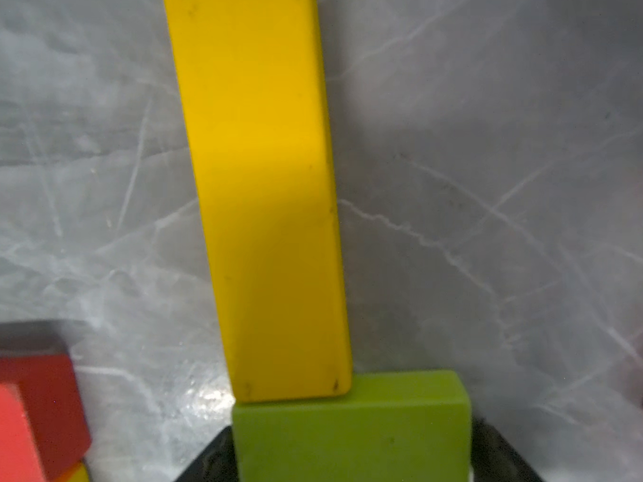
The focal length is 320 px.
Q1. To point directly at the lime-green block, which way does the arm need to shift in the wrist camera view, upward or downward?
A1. Up.

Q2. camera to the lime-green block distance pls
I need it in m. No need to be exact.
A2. Around 0.08 m.

